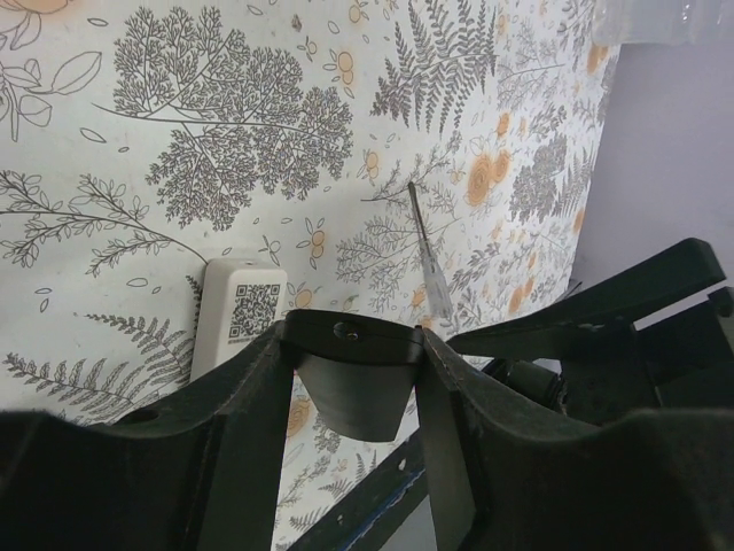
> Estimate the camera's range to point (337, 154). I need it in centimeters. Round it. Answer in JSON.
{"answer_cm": 25}
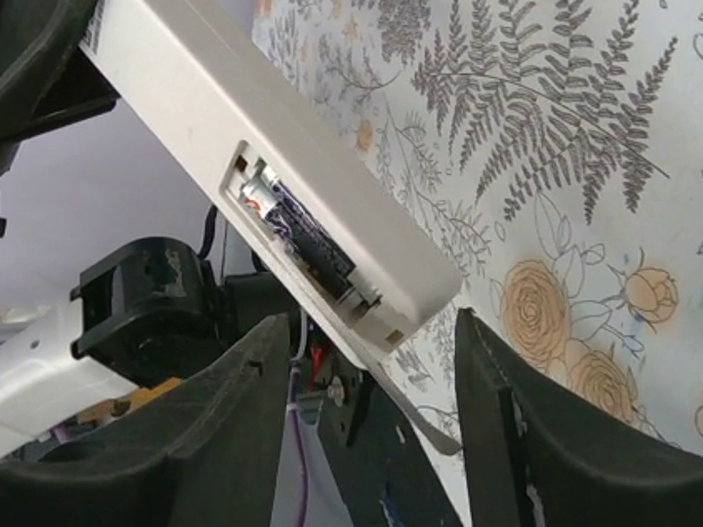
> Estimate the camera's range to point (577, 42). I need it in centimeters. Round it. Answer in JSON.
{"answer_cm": 21}
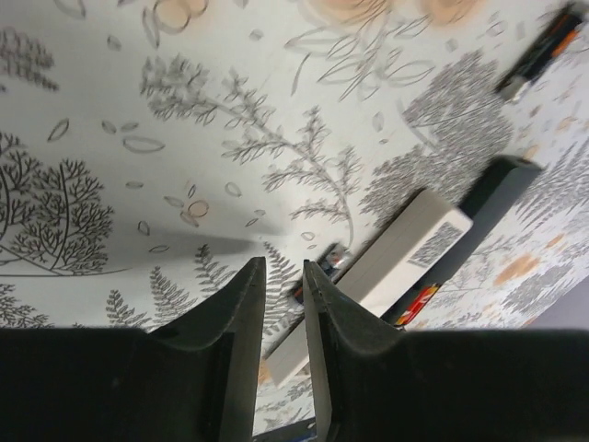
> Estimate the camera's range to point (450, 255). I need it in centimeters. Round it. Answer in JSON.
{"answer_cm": 23}
